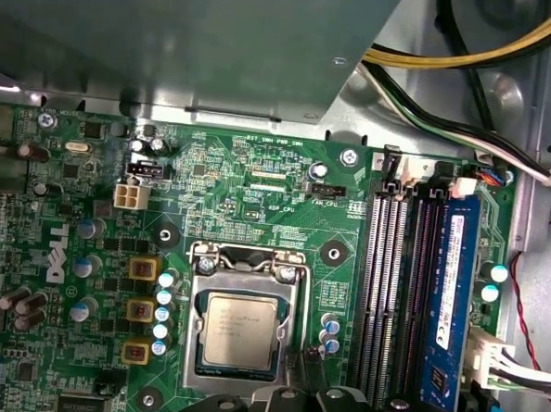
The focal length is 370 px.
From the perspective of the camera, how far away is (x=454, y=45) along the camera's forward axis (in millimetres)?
172

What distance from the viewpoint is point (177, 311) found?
161 mm

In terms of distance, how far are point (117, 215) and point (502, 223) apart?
17.2cm

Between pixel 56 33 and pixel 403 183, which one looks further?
pixel 403 183

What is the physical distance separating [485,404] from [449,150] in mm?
111

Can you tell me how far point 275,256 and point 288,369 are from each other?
0.152 ft

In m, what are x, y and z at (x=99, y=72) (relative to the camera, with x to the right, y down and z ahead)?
(-0.062, -0.047, 0.130)

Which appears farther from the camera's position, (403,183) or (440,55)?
(440,55)

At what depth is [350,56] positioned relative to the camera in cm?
9.2

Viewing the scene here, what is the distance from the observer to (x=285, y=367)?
15.3cm

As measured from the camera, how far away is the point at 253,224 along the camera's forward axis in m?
0.16

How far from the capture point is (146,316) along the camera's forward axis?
15.3 cm

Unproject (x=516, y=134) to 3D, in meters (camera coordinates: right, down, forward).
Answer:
(0.117, -0.035, 0.175)

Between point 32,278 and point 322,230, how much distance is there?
12.9 cm

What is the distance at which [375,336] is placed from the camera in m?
0.16

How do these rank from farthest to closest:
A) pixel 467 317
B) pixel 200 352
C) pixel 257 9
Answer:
pixel 200 352 → pixel 467 317 → pixel 257 9

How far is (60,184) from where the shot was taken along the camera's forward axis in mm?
159

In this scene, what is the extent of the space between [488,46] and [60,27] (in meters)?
0.18

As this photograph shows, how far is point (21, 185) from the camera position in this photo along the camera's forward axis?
15.6cm

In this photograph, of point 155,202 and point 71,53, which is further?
point 155,202

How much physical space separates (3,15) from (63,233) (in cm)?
9.3

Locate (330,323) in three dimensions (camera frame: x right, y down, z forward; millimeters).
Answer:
(24, 51, 155)

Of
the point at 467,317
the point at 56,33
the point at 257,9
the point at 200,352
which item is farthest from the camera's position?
the point at 200,352
